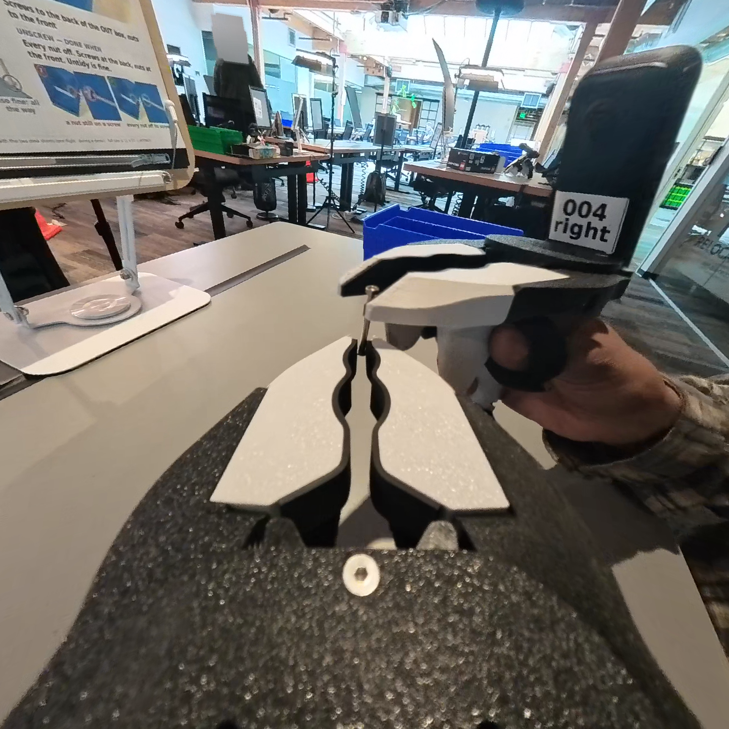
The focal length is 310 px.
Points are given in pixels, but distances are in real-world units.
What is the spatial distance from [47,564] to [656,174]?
1.304 feet

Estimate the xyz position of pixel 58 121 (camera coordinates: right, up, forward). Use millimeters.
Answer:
(-284, 225, 284)

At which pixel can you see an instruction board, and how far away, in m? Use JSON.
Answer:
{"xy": [79, 79], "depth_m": 0.292}

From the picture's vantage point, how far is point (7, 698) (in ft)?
0.48

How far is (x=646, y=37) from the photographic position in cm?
470.7

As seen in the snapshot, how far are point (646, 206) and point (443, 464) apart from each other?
18.2cm

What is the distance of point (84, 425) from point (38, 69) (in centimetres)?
31.2

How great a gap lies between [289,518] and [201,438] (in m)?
0.03

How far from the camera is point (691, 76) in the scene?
0.399 feet

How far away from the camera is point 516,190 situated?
4.921 ft

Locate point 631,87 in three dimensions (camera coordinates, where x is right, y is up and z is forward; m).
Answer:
(0.115, 0.119, 0.131)

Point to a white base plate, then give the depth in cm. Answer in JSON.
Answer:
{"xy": [98, 315], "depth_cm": 37.8}

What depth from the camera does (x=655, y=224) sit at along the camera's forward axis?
4.05 meters

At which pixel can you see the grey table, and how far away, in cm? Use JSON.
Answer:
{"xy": [118, 434], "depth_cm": 26.6}

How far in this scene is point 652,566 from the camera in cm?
22.9

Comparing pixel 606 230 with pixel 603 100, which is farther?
pixel 606 230

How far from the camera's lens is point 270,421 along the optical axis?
8.3 cm

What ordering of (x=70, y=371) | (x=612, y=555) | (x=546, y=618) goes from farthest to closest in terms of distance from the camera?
1. (x=70, y=371)
2. (x=612, y=555)
3. (x=546, y=618)

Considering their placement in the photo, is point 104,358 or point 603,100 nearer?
point 603,100

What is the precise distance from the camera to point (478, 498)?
0.215 ft
